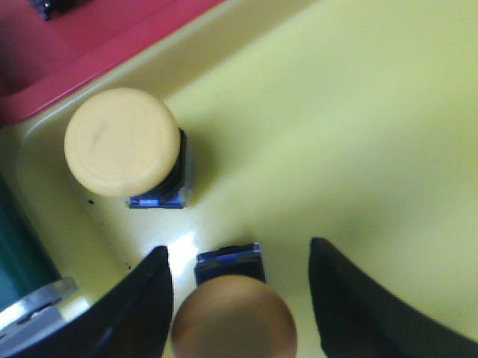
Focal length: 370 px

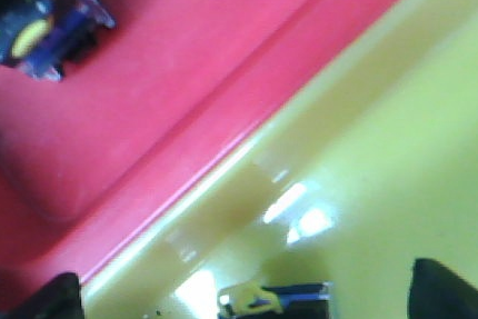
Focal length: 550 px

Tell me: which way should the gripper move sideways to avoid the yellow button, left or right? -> right
